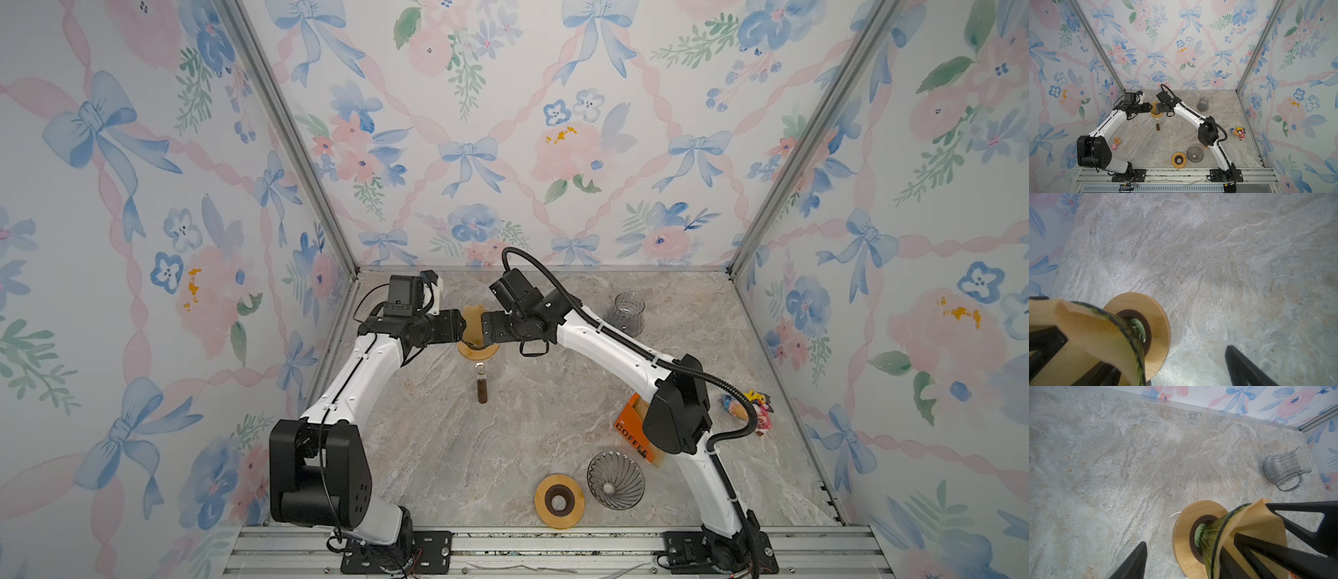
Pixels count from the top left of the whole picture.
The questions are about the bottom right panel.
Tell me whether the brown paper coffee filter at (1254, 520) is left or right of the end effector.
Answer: That's right.
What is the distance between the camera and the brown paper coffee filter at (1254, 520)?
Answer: 112 millimeters, roughly.
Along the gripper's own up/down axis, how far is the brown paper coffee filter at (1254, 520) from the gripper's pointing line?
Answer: 7 millimeters up.
